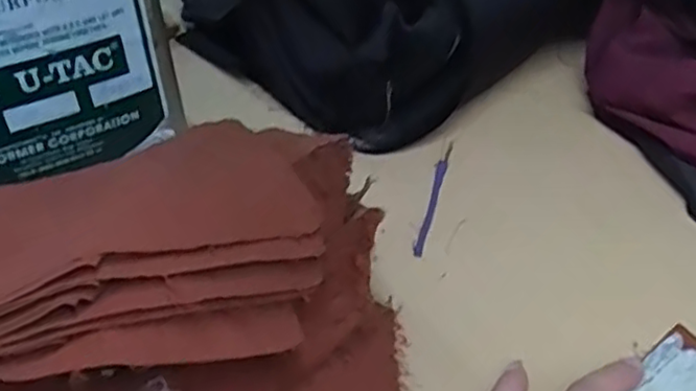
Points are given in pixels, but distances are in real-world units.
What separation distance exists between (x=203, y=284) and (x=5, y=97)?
19.6 centimetres

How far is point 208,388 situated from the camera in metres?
0.273

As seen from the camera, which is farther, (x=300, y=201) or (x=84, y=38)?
(x=84, y=38)

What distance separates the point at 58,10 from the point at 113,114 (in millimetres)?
70

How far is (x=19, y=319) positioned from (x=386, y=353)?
0.151 metres

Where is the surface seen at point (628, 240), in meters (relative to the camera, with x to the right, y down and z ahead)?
(0.221, 0.036, 0.548)

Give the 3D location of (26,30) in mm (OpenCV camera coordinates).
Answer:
(-167, -86, 363)

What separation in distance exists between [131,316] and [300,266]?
2.74 inches

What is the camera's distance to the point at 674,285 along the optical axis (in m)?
0.557

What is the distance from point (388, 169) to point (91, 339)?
246mm

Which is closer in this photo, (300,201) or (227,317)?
(227,317)

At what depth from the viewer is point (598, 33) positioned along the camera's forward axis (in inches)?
18.60

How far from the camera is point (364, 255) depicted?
1.004ft

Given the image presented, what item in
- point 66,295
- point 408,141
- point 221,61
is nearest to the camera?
point 66,295

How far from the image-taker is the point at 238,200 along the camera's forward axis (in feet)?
0.931

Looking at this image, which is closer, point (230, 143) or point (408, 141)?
point (230, 143)

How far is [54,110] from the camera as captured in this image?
0.392m

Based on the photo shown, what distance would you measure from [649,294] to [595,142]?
133mm

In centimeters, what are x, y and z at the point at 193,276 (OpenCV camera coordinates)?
(-5.6, 2.9, 25.3)

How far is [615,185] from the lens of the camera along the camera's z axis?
1.775ft

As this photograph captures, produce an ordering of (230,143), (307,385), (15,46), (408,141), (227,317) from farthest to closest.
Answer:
(408,141)
(15,46)
(230,143)
(307,385)
(227,317)

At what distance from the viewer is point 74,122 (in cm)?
40.3

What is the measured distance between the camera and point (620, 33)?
0.452 meters
